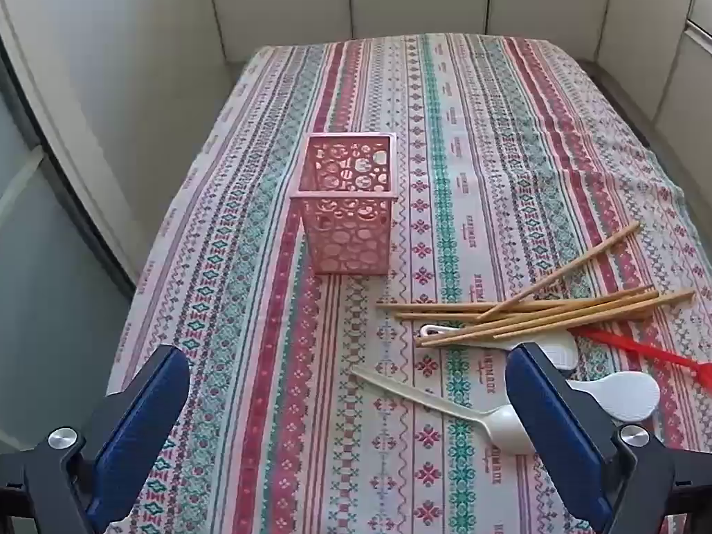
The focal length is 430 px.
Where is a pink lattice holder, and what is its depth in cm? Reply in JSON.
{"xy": [356, 227], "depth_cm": 33.1}
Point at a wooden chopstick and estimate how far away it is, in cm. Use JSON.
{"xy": [629, 229], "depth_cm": 38.6}
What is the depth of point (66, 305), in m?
0.402
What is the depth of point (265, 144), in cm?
52.4
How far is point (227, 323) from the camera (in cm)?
35.0
